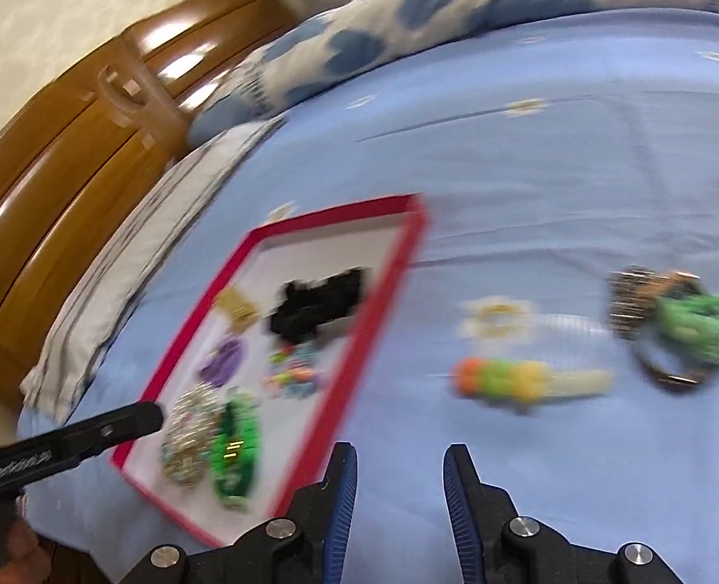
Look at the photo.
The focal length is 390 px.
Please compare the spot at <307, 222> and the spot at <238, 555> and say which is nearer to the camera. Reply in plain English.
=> The spot at <238, 555> is nearer.
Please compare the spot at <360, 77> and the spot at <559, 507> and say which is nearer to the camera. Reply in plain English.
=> The spot at <559, 507> is nearer.
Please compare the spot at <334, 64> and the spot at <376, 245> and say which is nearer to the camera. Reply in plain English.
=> The spot at <376, 245> is nearer.
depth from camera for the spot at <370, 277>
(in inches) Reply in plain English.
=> About 12.1 inches.
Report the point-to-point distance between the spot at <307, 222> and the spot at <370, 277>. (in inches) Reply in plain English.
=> ~4.8 inches
